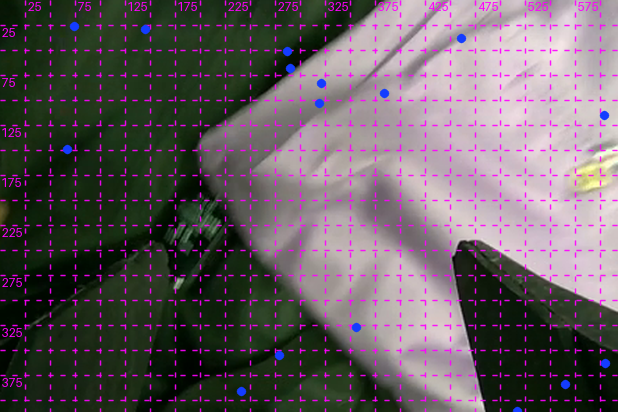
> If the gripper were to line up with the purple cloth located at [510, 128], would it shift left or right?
Right.
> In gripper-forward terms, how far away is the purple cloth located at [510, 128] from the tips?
Approx. 0.113 m.
